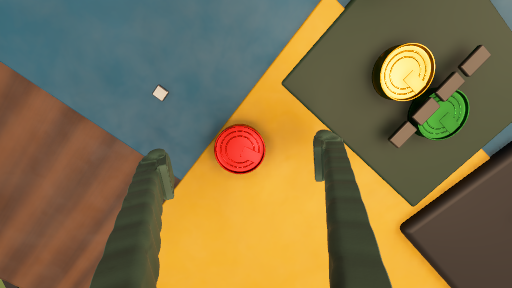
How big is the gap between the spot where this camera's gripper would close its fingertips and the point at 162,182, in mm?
80

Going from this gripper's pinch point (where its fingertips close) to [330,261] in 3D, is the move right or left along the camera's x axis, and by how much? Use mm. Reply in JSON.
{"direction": "right", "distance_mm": 42}

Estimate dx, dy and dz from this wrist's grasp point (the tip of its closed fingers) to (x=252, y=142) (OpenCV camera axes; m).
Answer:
(0.009, -0.016, 0.041)

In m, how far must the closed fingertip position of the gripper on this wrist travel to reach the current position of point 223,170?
0.070

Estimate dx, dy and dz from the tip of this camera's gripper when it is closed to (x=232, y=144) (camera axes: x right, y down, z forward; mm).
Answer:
(-15, -13, 41)

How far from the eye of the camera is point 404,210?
12.69 inches

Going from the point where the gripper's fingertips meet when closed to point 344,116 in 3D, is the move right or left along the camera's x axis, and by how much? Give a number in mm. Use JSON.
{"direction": "right", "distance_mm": 121}

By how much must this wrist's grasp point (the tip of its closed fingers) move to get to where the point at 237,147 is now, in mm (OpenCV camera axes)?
(-9, -10, 42)

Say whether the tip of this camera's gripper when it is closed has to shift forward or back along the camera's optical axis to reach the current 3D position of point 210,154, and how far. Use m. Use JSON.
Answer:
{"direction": "forward", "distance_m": 0.053}

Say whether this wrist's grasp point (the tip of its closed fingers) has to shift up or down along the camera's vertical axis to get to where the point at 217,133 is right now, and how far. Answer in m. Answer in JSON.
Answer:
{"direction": "up", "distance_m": 0.027}

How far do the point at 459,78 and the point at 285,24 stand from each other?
0.657 feet

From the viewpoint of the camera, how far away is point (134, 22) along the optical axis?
0.801 feet

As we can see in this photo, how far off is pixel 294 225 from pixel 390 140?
16.7cm

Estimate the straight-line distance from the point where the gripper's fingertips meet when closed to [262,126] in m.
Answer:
0.062

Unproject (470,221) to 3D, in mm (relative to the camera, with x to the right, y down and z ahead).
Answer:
(297, 107, 316)

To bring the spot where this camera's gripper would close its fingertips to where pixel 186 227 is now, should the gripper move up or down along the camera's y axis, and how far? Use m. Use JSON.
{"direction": "down", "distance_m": 0.101}

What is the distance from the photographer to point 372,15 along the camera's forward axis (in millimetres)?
248

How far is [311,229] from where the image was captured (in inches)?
12.77

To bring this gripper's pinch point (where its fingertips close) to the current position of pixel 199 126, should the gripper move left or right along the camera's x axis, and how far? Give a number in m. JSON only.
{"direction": "left", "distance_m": 0.056}

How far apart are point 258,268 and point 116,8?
1.228 feet
